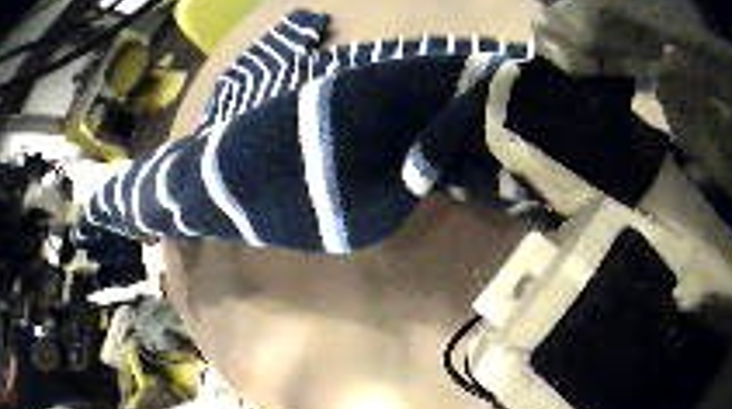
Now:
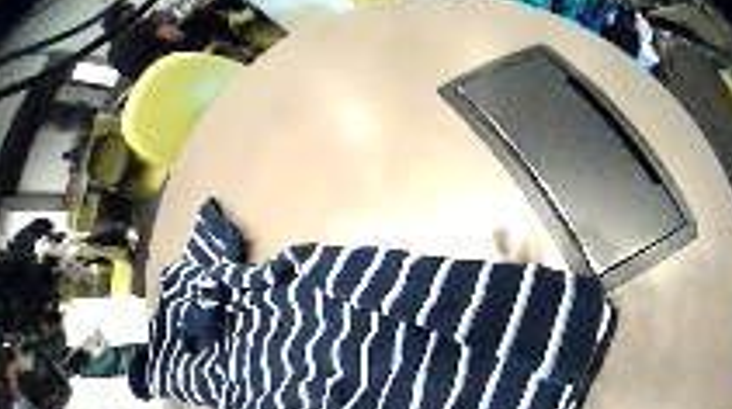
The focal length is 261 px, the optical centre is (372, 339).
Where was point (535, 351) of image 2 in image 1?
moved
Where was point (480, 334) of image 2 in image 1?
moved
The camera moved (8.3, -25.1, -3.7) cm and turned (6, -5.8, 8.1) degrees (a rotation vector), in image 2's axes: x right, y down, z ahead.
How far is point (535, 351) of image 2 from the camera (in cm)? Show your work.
Same point in image 1: it moved, so can't triangulate
Depth ≈ 13.9 cm
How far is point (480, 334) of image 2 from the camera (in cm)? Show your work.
Same point in image 1: it moved, so can't triangulate
Depth ≈ 15.5 cm
